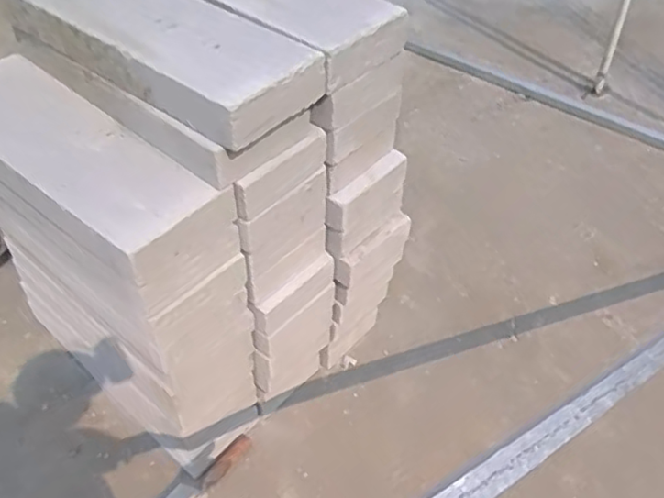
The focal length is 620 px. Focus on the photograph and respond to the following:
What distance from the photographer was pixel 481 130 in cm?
235.5

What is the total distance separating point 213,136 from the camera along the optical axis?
90.0cm

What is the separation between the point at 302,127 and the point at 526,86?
1.90 m

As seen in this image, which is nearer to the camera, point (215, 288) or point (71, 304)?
point (215, 288)

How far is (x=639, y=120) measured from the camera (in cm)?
243.3

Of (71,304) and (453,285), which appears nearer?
(71,304)

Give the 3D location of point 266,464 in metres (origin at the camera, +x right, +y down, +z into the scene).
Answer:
(-0.156, 0.505, 1.425)

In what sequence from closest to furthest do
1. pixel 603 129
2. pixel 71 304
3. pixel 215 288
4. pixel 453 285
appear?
pixel 215 288
pixel 71 304
pixel 453 285
pixel 603 129

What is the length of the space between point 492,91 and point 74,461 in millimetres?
2014

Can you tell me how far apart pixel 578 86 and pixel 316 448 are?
77.14 inches

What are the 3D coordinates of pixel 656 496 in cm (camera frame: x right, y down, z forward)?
(73.0, 56.0, 139.3)

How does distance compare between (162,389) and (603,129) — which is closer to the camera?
(162,389)

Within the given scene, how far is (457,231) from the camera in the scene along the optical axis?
1.94 metres

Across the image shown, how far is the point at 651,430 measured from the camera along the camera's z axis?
1.49 m

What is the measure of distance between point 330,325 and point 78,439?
689 millimetres

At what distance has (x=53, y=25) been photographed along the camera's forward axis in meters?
1.02

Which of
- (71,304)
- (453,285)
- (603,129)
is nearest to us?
(71,304)

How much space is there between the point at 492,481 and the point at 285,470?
913 mm

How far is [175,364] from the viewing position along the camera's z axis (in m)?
1.07

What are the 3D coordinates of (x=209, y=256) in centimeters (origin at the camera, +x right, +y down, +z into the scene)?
(-19.9, 1.2, 98.8)

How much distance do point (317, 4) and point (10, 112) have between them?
0.56m

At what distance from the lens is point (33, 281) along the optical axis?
55.80 inches

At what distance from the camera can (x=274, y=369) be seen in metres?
1.32
